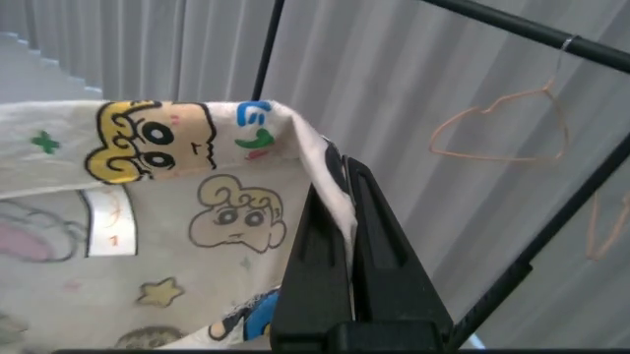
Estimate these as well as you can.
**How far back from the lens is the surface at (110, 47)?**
187.7 cm.

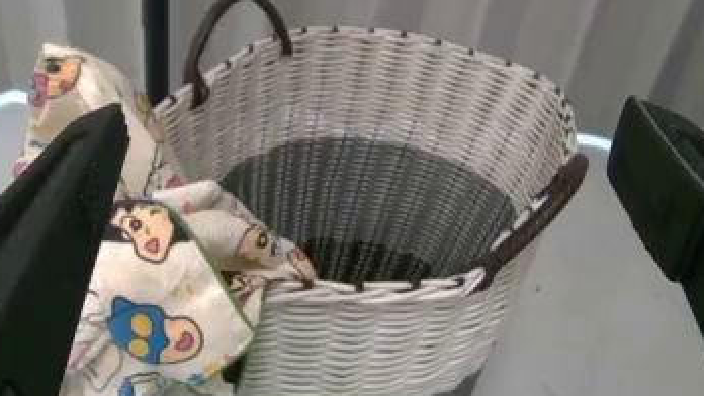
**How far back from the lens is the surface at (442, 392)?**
52.5 cm.

